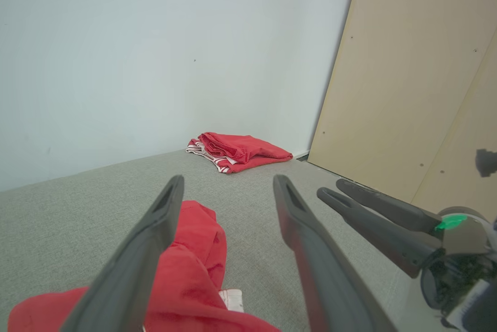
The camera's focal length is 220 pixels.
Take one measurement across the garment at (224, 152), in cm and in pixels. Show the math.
Real span: about 25.6 cm
Edges: (186, 149), (290, 159)
Span in pixels = sqrt((290 - 186)^2 + (159 - 149)^2) = 104 px
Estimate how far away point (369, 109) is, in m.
1.051
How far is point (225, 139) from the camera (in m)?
0.524
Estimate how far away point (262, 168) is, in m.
0.490
